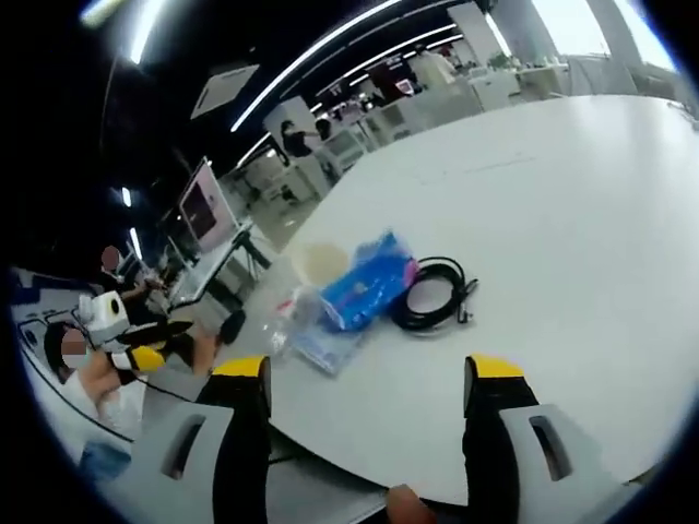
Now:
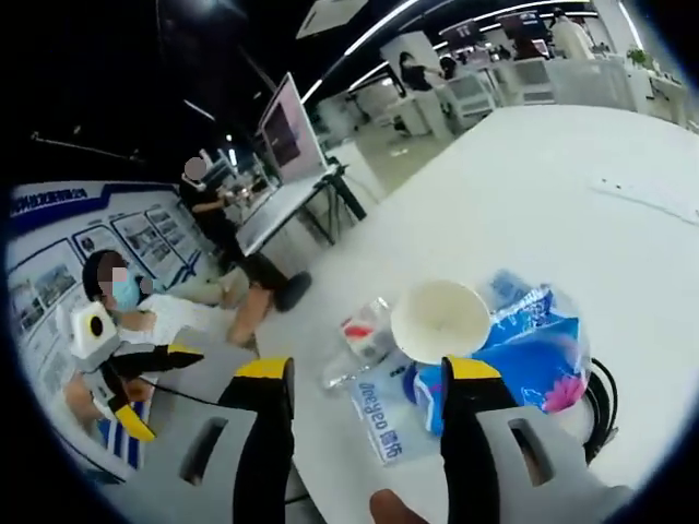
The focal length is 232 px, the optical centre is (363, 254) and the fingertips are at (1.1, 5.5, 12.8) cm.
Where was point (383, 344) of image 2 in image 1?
[304, 309]
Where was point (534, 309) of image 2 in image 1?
[380, 243]
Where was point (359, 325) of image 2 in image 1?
[285, 301]
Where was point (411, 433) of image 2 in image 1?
[341, 347]
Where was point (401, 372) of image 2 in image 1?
[321, 321]
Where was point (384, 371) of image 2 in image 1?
[310, 326]
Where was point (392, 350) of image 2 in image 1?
[311, 313]
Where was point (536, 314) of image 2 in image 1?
[380, 245]
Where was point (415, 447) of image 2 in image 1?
[346, 351]
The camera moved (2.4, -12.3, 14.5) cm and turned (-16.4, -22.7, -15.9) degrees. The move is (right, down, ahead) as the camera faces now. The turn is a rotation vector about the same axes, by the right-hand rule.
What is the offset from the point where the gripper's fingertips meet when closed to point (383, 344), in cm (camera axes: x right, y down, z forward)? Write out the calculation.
Same point in image 1: (304, 309)
Lens distortion: small
With the camera's turn undone = (304, 309) rotated by (16.4, 22.7, 15.9) degrees = (394, 236)
Shift in y = 236 - 344 = -108 px
Pixels from centre = 236 - 254 = -18 px
Depth = (focal length × move down - pixels from centre × move ahead) / shift = (232 × (-12.3) - (-18) × 14.5) / (-108) = (-2853.6 - (-261)) / (-108) = -2592.6 / (-108) = 24.0 cm
Right of the camera ≈ 2.3 cm
Down from the camera ≈ 9.9 cm
From the fingertips = (right, down, depth) - fingertips = (2.3, 9.9, 24.0) - (1.1, 5.5, 12.8) = (1.2, 4.4, 11.2) cm
Between the fingers? no
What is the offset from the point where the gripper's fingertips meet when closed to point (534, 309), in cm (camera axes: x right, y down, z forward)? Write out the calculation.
Same point in image 1: (380, 243)
Lens distortion: too large to triangulate
Depth ≈ 15.2 cm
Right of the camera ≈ 14.4 cm
Down from the camera ≈ 4.7 cm
From the fingertips = (right, down, depth) - fingertips = (14.4, 4.7, 15.2) - (1.1, 5.5, 12.8) = (13.3, -0.8, 2.4) cm
Between the fingers? no
